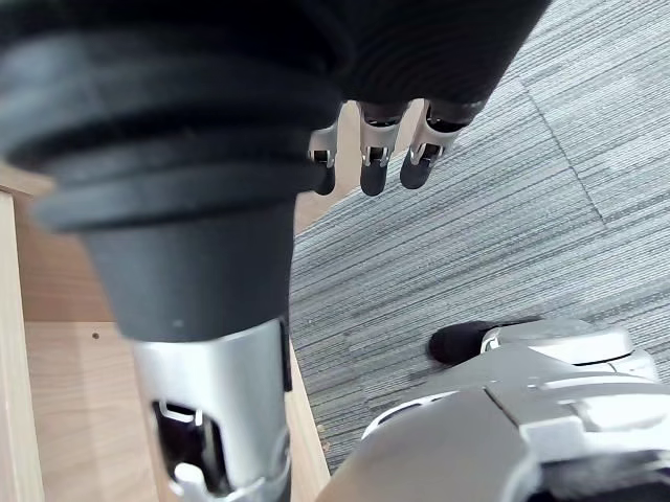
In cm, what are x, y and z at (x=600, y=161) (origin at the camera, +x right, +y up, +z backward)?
(46.5, 17.4, -52.9)

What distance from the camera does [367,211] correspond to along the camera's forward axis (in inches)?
26.47

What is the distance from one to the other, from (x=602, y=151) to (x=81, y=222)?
0.723 m

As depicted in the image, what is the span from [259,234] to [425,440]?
2.87 inches

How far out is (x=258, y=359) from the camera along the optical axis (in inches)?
2.59

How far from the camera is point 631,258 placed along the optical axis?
0.491 m

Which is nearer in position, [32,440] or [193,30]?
[193,30]

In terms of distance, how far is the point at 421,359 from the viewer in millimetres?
583

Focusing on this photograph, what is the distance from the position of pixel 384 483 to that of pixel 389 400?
0.564 metres

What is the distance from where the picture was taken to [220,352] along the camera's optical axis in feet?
0.205

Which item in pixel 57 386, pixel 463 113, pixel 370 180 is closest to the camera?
pixel 463 113

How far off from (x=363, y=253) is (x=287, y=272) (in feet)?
1.952

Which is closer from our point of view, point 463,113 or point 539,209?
point 463,113

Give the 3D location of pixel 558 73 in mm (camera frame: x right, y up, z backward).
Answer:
(432, 354, -578)

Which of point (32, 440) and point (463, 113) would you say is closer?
point (463, 113)

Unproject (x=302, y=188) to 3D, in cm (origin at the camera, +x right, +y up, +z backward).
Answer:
(-0.5, 1.6, -6.5)

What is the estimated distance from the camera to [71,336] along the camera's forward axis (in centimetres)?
44.3

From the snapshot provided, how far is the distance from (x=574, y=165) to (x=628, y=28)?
0.287 meters

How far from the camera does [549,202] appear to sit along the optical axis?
547mm

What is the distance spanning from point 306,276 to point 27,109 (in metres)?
0.656

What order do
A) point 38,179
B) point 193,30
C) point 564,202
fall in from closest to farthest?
point 193,30
point 38,179
point 564,202

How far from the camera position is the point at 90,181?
2.05 inches

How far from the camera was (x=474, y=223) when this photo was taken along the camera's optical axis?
0.587 meters
